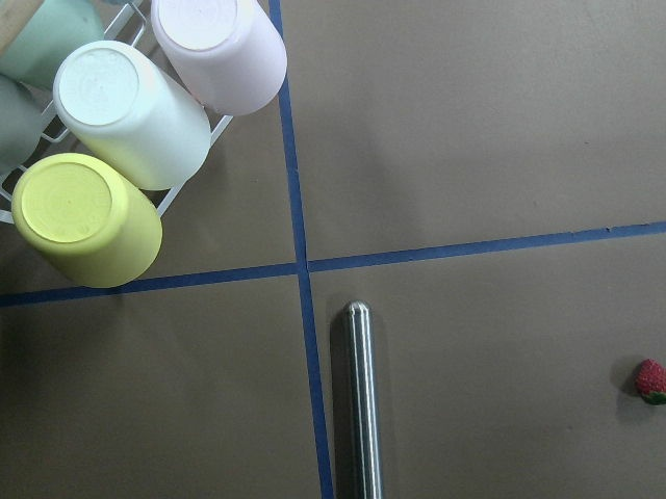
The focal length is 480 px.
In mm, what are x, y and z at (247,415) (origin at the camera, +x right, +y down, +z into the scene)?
(-71, 134, 398)

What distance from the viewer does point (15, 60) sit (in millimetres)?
308

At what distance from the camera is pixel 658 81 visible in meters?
0.43

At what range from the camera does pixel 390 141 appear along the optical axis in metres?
0.42

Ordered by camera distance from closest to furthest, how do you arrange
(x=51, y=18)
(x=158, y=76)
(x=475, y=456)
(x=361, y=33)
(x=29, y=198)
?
(x=29, y=198)
(x=158, y=76)
(x=51, y=18)
(x=475, y=456)
(x=361, y=33)

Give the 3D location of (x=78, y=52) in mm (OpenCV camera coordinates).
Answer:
(-137, -108, 260)

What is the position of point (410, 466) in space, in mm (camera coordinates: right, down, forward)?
(63, 176, 397)

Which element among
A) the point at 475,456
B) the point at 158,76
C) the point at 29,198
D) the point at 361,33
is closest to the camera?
the point at 29,198

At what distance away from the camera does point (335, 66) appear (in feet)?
1.40

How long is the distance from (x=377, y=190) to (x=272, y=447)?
0.760 ft

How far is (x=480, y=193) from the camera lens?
0.42 m

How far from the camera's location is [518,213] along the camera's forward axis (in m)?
0.42

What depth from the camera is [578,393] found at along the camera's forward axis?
0.40 m

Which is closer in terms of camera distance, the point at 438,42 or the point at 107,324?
the point at 107,324

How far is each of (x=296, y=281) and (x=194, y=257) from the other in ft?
0.29

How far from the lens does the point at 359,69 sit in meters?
0.43

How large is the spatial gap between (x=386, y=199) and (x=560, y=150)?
0.16 m

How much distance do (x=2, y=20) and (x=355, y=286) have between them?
0.29 metres

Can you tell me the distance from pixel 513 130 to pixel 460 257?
0.12 meters

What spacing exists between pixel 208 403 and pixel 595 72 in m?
0.44

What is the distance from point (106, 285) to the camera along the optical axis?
311 mm

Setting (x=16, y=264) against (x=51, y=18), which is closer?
(x=51, y=18)
